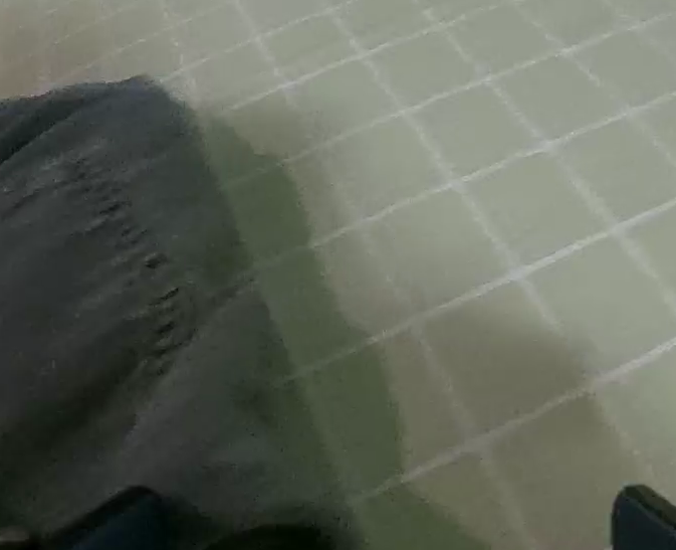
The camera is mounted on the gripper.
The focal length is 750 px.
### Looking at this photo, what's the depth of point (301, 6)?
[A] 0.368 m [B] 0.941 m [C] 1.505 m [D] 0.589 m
A

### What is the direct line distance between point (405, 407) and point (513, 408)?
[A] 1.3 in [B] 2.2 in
A

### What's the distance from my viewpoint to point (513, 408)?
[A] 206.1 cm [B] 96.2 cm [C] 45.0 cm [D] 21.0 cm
D

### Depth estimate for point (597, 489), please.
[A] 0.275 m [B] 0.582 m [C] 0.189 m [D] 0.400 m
C

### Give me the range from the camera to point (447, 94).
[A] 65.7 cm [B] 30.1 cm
B

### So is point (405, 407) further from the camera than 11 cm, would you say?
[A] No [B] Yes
B

